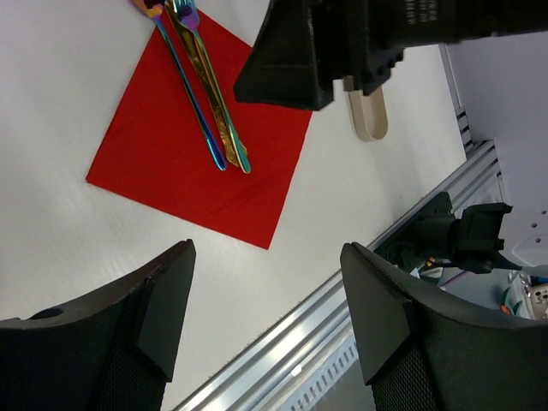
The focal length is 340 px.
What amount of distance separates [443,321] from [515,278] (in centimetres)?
84.5

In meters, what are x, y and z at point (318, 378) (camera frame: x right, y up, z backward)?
(0.057, -0.222, -0.435)

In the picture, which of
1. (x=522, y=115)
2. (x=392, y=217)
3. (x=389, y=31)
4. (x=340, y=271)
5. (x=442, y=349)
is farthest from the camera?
(x=522, y=115)

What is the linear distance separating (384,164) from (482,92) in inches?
13.33

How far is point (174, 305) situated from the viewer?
11.8cm

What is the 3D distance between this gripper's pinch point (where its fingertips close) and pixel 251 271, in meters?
0.237

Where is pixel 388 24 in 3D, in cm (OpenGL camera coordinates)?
(5.7, 9.3, -16.8)

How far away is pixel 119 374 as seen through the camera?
0.076m

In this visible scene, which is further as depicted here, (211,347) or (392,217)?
(392,217)

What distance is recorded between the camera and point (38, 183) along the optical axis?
268 mm

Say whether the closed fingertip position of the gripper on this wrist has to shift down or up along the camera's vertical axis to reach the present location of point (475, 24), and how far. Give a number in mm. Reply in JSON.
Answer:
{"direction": "up", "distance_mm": 102}

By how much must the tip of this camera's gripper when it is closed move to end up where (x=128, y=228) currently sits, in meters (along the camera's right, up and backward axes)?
(-0.131, -0.001, -0.157)

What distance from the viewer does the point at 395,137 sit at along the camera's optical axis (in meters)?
0.513

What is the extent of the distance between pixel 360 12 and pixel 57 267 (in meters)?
0.288

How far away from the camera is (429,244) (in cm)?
49.7

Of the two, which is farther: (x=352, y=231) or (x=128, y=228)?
(x=352, y=231)

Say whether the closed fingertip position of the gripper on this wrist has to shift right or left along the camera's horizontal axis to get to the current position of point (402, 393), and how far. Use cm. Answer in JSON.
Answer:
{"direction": "right", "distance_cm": 3.6}

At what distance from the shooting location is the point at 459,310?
7.3 cm

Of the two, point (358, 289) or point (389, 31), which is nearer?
point (358, 289)

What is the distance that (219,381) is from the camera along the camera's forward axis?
1.177 feet

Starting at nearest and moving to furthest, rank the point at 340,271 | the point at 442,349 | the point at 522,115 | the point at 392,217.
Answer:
the point at 442,349 → the point at 340,271 → the point at 392,217 → the point at 522,115

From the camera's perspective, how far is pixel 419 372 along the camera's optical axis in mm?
74

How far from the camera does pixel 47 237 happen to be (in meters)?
0.272

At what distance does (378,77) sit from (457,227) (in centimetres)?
35.8

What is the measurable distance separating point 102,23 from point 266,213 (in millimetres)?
240

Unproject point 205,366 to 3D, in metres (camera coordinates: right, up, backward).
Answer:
(-0.073, -0.167, -0.350)
